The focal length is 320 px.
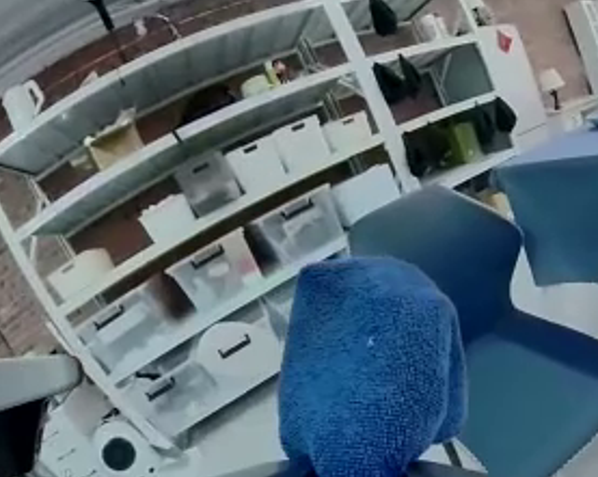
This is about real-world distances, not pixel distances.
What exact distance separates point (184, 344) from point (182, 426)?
450 mm

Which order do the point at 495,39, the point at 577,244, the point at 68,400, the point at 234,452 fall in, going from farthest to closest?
the point at 495,39
the point at 68,400
the point at 234,452
the point at 577,244

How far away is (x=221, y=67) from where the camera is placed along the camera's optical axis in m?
2.010

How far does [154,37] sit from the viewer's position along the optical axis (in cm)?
204.8

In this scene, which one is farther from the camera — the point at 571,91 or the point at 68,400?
the point at 571,91

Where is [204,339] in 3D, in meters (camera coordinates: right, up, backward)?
(-0.464, -0.471, -1.501)

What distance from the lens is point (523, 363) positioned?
554mm

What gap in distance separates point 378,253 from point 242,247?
1.052 m

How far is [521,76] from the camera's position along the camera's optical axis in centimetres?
204.3

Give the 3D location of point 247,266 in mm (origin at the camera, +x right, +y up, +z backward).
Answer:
(-264, -139, -1662)

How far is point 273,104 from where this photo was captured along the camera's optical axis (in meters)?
1.744

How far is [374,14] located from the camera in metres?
1.737

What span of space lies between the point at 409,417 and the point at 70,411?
2216 mm

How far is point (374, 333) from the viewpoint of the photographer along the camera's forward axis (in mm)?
98

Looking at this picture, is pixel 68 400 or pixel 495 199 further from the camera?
pixel 495 199

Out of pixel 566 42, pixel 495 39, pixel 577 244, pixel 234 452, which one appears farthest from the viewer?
pixel 566 42

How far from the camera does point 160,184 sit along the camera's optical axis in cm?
205.7

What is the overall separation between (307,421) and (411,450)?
33mm

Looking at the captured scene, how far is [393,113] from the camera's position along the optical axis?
7.527ft

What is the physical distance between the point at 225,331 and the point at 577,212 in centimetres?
145.1

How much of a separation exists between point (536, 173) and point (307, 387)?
0.791 meters

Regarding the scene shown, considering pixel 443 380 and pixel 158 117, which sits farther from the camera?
pixel 158 117

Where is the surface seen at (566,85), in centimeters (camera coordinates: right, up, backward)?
(291.5, 190.3, -288.0)
